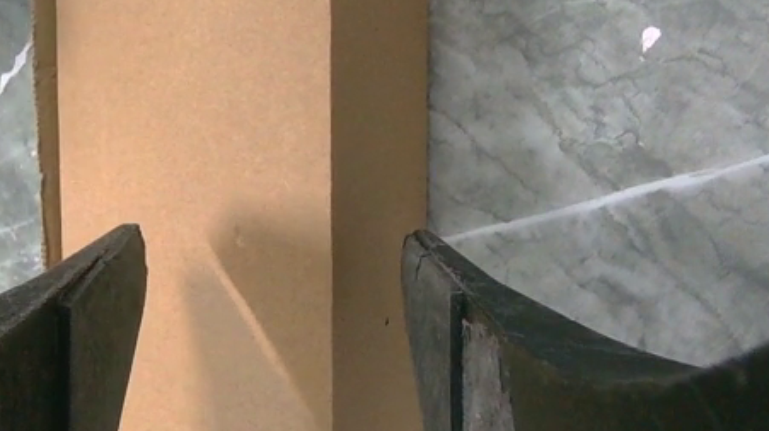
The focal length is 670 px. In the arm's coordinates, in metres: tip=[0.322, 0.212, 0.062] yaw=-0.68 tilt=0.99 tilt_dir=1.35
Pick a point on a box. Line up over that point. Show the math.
Box: pixel (231, 31)
Spot straight below the gripper: (287, 233)
Offset right in the picture ≈ -0.014 m
Offset up in the picture ≈ 0.046 m
Picture right, in the arm's axes = (cos(yaw), sin(yaw)) = (cos(-0.68), sin(-0.68)) = (0.778, -0.629)
Picture up, in the arm's axes = (-sin(yaw), cos(yaw)) = (0.629, 0.778)
Move = offset right * picture right + offset up * picture up = -0.014 * (0.778, -0.629) + 0.046 * (0.629, 0.778) = (0.018, 0.045) m
Target = tip + move = (0.322, 0.212) + (0.018, 0.045) = (0.340, 0.257) m
Length of the move = sqrt(0.018^2 + 0.045^2) = 0.048 m
Lined up already (within 0.02 m)? 0.048 >= 0.02, so no
